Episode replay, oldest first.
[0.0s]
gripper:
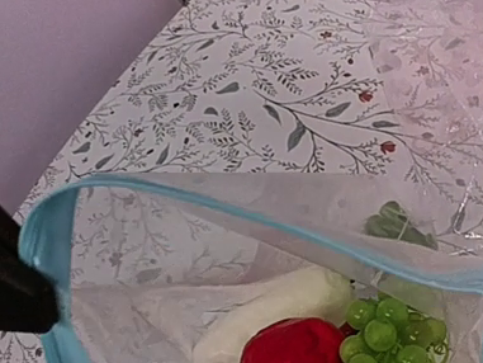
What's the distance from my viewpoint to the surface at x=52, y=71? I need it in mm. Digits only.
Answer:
614
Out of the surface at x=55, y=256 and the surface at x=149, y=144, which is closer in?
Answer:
surface at x=55, y=256
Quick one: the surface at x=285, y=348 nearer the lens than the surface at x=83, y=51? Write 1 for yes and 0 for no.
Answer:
1
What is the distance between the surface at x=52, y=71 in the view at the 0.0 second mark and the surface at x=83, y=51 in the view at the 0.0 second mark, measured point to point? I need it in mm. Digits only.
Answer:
64
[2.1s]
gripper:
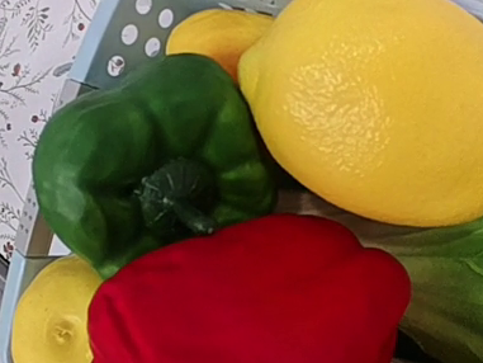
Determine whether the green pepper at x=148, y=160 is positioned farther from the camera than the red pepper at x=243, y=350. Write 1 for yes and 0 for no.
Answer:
1
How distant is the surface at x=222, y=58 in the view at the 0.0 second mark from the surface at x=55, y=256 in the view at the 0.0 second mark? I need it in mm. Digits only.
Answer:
524
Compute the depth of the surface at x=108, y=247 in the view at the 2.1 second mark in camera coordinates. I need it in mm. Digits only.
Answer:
111
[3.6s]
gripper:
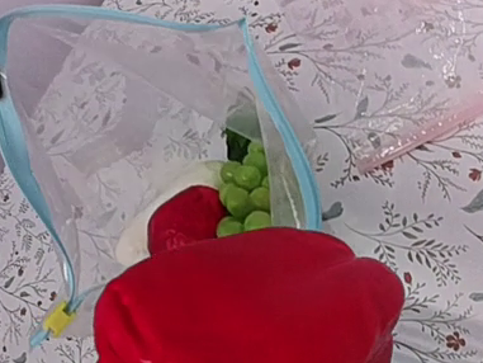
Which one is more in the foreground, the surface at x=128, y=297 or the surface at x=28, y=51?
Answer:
surface at x=128, y=297
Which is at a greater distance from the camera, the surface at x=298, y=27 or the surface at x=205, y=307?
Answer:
surface at x=298, y=27
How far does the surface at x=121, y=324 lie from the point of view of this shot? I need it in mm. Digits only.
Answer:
88
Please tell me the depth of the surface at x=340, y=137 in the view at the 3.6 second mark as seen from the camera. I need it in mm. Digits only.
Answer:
395
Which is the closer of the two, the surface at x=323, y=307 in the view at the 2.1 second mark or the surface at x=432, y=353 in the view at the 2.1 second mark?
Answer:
surface at x=323, y=307 in the view at the 2.1 second mark
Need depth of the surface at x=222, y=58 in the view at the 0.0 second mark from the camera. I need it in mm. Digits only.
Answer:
579
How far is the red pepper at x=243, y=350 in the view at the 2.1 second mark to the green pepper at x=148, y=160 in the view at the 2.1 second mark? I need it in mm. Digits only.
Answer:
55
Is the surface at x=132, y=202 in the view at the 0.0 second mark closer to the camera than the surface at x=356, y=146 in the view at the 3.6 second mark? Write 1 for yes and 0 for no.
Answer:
0
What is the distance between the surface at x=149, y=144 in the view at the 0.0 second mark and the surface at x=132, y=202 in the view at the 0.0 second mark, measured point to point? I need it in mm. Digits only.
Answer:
84
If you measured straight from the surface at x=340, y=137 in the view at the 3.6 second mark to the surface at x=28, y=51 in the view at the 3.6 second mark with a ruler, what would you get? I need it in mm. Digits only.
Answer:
294
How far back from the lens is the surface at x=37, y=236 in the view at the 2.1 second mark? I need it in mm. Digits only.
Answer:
174
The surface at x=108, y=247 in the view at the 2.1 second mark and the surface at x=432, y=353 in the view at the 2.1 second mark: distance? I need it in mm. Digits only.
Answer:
108
